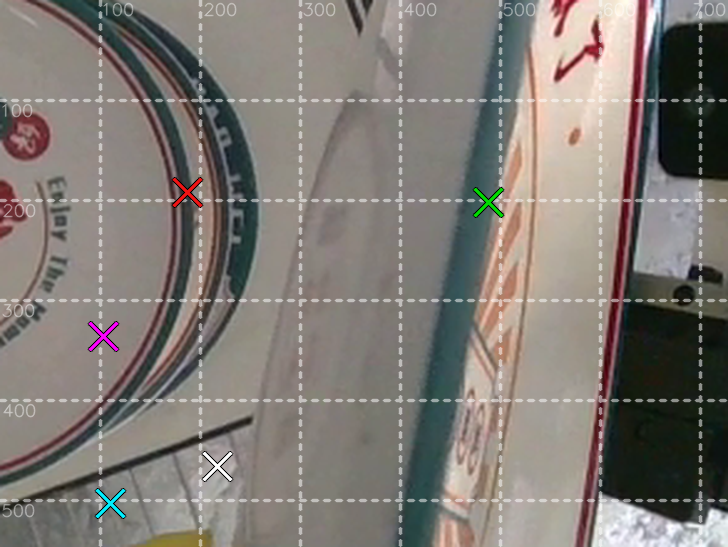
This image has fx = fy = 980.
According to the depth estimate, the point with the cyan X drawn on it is 20.4 inches from the camera.
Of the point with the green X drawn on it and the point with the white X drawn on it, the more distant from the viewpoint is the point with the white X drawn on it.
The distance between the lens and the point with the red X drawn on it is 13.0 inches.
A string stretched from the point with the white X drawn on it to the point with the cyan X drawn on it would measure 4.8 inches.
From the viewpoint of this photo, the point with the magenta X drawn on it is 12.9 inches away.
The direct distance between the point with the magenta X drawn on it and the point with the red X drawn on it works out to 2.3 inches.
